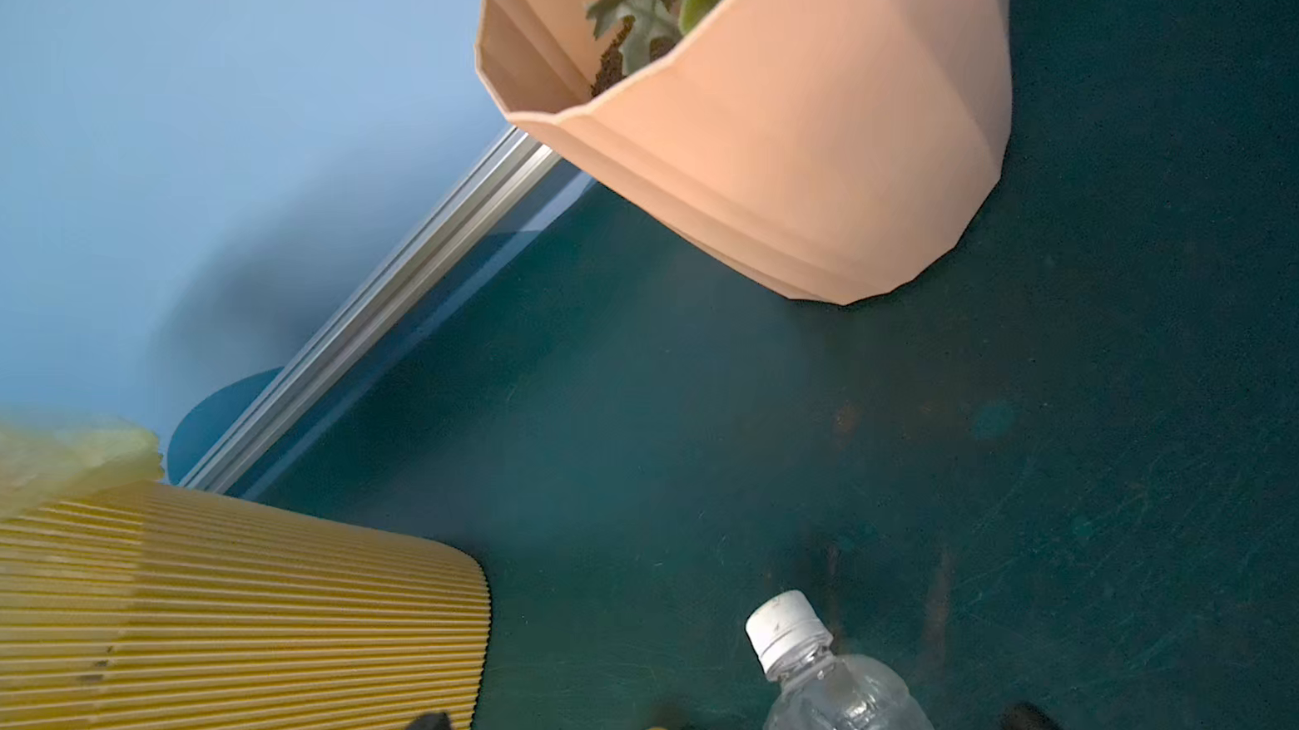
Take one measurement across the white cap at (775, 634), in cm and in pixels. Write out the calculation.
True span ≈ 3.0 cm
Opposite edges: (753, 647), (815, 613)
Span in the image = √((815 - 753)² + (647 - 613)²) = 71 px
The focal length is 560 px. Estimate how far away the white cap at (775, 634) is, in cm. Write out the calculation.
Distance = focal length × true span / span in the image = 560 × 3.0 / 71 = 23.7 cm
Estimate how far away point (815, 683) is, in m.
0.216
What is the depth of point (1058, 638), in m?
0.216
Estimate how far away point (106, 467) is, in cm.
28.0
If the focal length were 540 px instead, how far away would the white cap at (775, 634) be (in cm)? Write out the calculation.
Distance = focal length × true span / span in the image = 540 × 3.0 / 71 = 22.8 cm
